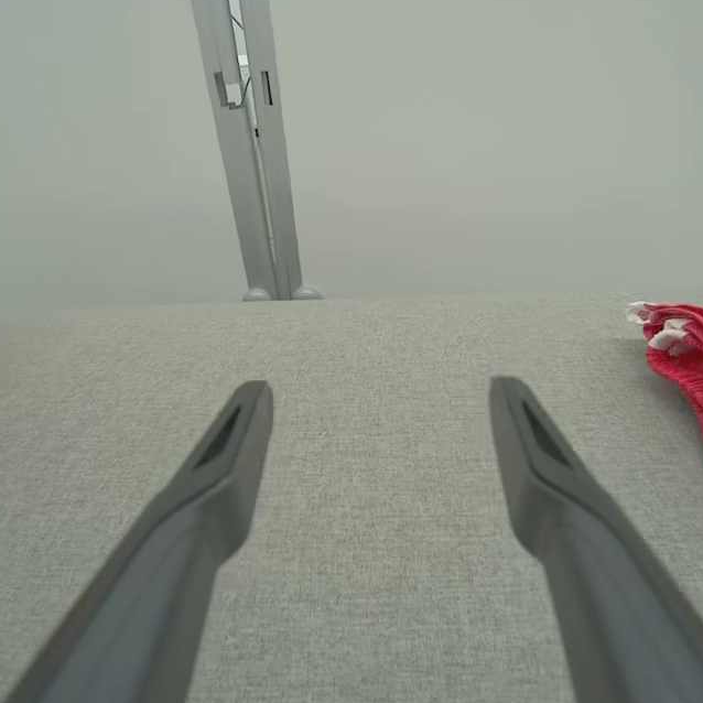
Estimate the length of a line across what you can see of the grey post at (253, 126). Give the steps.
Actual span ~ 8.0 cm
Edge pixels: (217, 132), (284, 122)
Span in pixels = sqrt((284 - 217)**2 + (132 - 122)**2) = 68 px
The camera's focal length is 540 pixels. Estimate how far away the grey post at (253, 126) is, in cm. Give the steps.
Depth = focal length * actual span / span in pixels = 540 * 8.0 / 68 = 63.5 cm
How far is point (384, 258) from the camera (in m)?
0.710
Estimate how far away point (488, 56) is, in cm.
58.1
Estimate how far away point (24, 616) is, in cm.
20.3
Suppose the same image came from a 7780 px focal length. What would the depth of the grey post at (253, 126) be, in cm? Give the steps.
Depth = focal length * actual span / span in pixels = 7780 * 8.0 / 68 = 915.3 cm
